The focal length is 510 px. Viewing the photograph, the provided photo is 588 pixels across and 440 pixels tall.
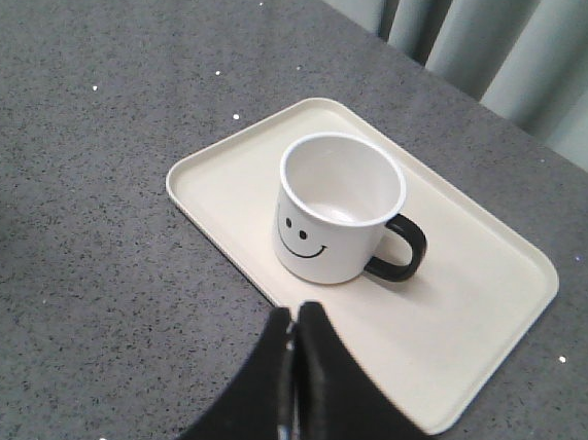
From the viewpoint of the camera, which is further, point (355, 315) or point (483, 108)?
point (483, 108)

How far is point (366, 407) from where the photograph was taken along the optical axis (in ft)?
0.241

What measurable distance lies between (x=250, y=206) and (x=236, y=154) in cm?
6.5

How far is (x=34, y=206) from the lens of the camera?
1.364 feet

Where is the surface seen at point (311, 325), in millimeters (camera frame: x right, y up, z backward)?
(3, -21, -101)

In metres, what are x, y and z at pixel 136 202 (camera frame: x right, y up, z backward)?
(-0.134, 0.015, -0.433)

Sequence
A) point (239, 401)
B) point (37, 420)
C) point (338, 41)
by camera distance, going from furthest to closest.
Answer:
point (338, 41) → point (37, 420) → point (239, 401)

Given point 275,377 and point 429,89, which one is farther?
point 429,89

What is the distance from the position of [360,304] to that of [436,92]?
31.9 centimetres

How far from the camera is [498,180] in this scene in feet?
1.699

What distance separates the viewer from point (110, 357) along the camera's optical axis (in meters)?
0.348

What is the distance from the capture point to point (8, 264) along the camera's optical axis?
379mm

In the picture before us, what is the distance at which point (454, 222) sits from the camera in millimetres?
467

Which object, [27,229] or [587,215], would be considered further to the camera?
[587,215]

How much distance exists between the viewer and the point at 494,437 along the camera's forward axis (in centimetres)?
35.2

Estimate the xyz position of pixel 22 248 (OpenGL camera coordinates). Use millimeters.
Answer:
(-207, -21, -390)

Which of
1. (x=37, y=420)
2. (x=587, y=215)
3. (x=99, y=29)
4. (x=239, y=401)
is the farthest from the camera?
(x=99, y=29)

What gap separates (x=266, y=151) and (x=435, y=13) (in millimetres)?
301

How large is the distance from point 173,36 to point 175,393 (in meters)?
0.419

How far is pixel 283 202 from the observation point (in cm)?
35.8

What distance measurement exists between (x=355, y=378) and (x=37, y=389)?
1.025 feet

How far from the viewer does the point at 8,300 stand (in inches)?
14.27

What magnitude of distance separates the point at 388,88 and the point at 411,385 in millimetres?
354
